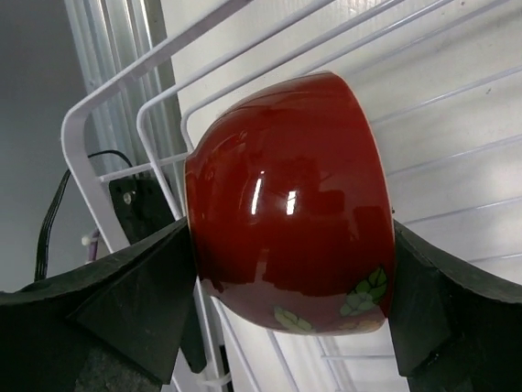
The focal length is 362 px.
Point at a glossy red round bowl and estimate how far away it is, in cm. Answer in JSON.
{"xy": [284, 207], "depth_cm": 10.5}
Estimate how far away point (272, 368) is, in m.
0.320
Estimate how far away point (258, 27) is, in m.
0.236
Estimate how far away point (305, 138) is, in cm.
10.7
